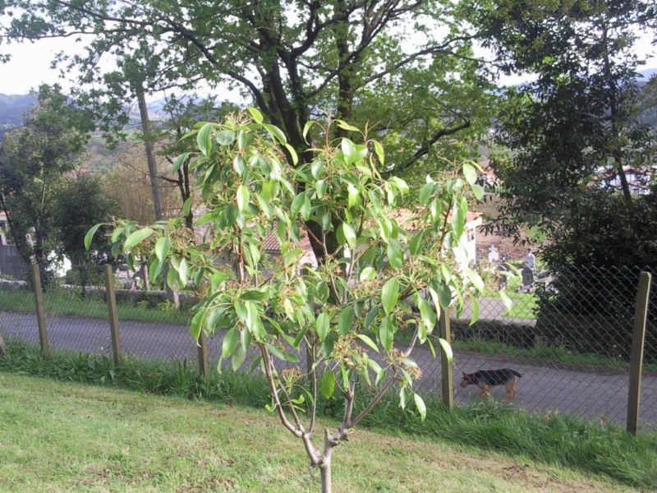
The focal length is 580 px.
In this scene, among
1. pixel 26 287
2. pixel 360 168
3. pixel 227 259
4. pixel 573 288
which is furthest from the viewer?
pixel 26 287

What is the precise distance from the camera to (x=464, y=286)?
2.61 metres

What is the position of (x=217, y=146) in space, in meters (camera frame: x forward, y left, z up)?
(2.29, 0.44, 0.39)

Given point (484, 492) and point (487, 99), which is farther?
point (487, 99)

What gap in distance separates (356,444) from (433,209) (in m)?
2.91

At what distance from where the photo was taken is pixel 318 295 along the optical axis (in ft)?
8.55

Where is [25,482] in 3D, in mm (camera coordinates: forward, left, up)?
(3939, 2056, -1604)

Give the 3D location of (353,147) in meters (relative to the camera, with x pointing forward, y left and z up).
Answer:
(2.30, -0.10, 0.39)

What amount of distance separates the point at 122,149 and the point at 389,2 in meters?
16.7

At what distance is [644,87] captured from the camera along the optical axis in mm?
8969

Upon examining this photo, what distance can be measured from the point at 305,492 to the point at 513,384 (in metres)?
3.04

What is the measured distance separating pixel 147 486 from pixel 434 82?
11203mm

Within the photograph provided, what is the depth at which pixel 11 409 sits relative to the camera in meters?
5.61

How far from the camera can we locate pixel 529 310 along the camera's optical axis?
34.2ft

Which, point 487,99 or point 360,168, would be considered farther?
point 487,99

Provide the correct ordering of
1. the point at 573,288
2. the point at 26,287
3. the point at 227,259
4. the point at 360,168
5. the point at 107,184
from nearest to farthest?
the point at 360,168 → the point at 227,259 → the point at 573,288 → the point at 26,287 → the point at 107,184

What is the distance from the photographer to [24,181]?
18422mm

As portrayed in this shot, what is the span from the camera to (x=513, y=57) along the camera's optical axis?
10.2 meters

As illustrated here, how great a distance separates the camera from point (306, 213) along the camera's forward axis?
92.4 inches

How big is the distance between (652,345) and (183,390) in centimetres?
651

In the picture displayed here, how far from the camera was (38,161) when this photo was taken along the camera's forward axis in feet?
60.5

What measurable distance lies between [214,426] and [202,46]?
874cm
